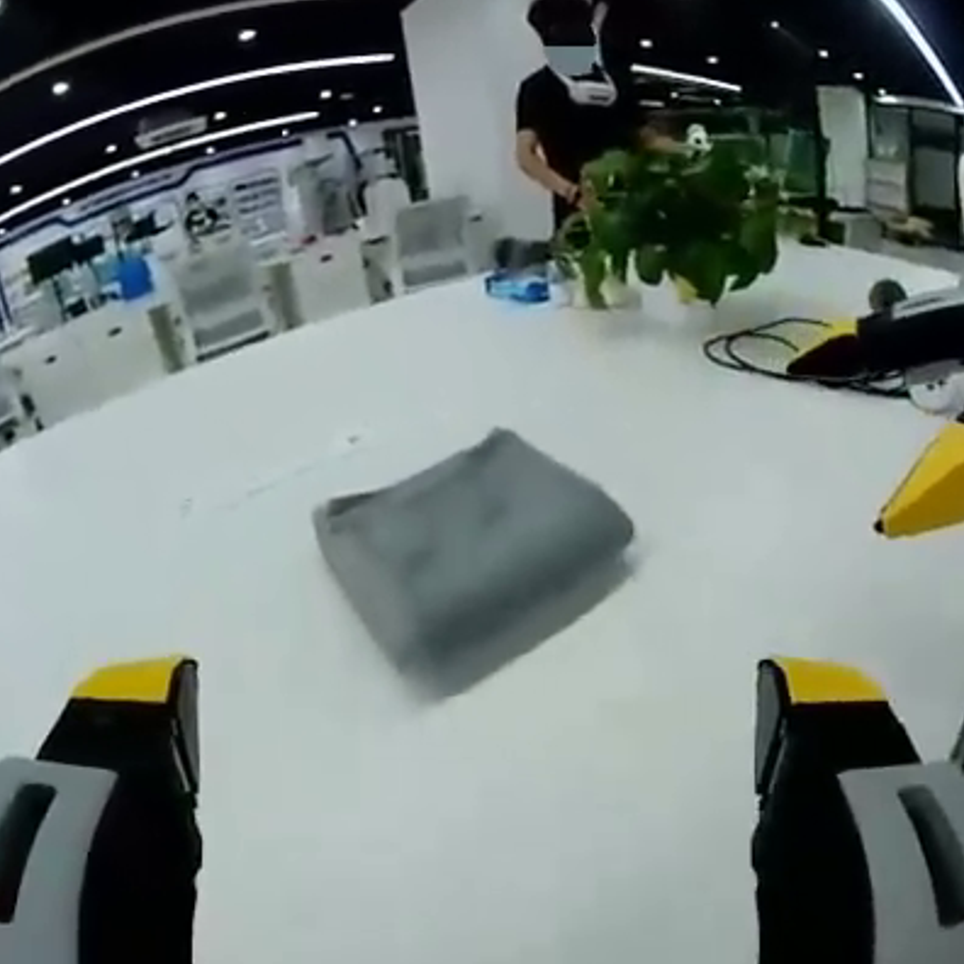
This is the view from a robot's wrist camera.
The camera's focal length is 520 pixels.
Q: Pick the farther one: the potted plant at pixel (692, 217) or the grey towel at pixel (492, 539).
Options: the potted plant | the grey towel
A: the potted plant
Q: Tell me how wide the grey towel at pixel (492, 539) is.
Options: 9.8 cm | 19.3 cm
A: 19.3 cm
